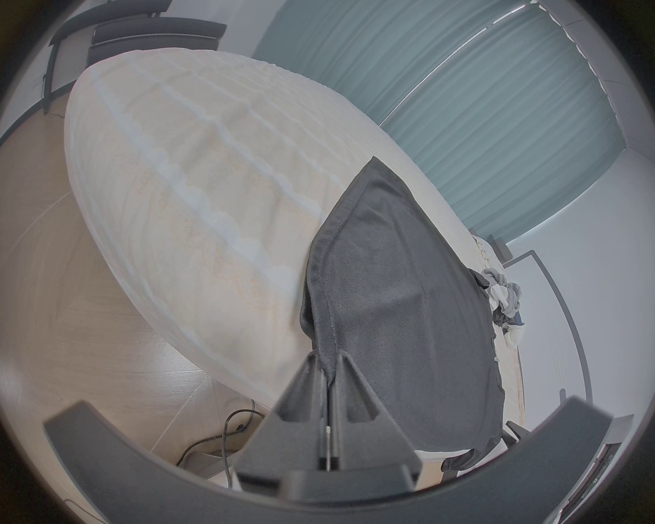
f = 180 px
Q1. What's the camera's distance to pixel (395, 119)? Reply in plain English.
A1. 46.2 in, roughly.

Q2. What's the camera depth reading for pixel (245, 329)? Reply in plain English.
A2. Estimated at 3.7 in.

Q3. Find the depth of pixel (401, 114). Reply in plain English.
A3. Pixel (401, 114) sits about 44.4 in away.

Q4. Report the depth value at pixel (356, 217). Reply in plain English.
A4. About 7.7 in from the camera.

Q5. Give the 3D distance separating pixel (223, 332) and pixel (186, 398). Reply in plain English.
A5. That's roughly 17.0 in.

